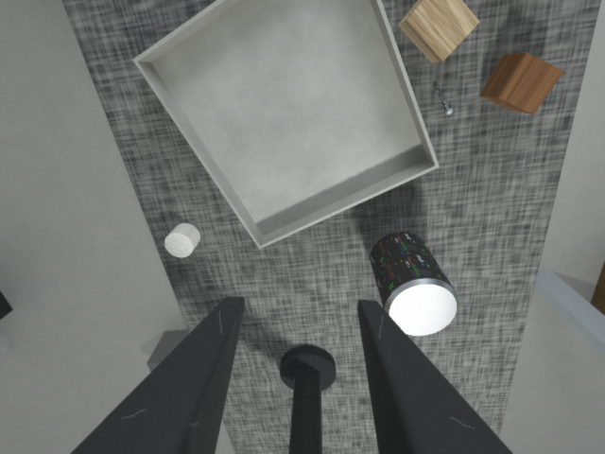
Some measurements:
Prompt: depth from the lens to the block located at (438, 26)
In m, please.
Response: It's roughly 0.273 m from the lens.

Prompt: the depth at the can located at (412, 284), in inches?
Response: Roughly 12.0 in from the viewpoint.

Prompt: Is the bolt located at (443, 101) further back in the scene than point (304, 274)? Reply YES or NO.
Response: NO

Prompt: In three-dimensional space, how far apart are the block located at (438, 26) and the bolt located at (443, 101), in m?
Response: About 0.074 m apart.

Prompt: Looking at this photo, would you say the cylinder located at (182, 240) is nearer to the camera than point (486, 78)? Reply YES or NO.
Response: NO

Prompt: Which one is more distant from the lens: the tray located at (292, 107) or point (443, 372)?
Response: Probably point (443, 372).

